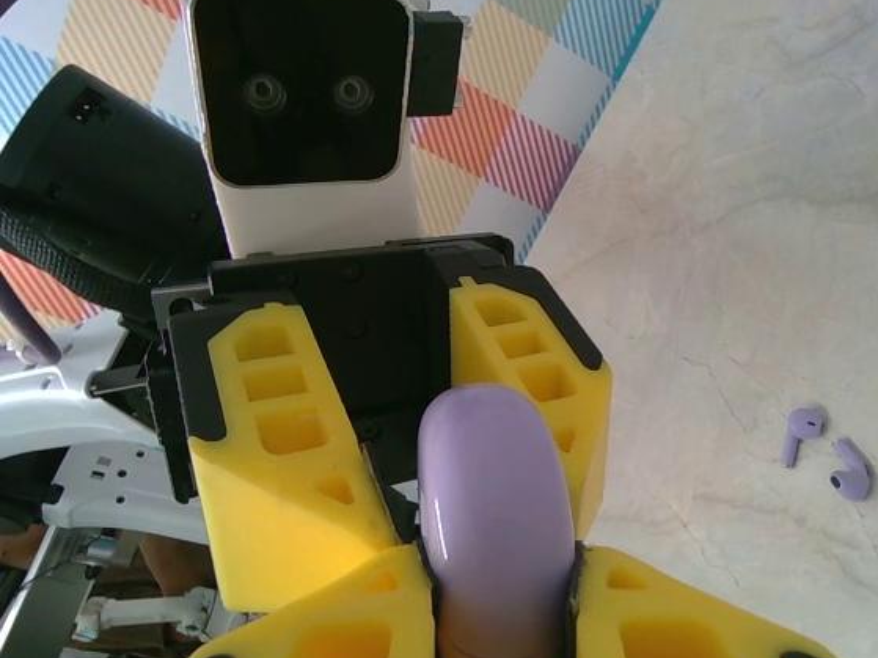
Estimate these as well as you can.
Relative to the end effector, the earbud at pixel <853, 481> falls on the right.
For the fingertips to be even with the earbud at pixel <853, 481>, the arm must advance 15.5 cm.
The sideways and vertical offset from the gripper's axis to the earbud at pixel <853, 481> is 15.9 cm to the right and 10.1 cm down.
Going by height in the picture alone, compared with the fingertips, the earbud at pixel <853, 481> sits higher.
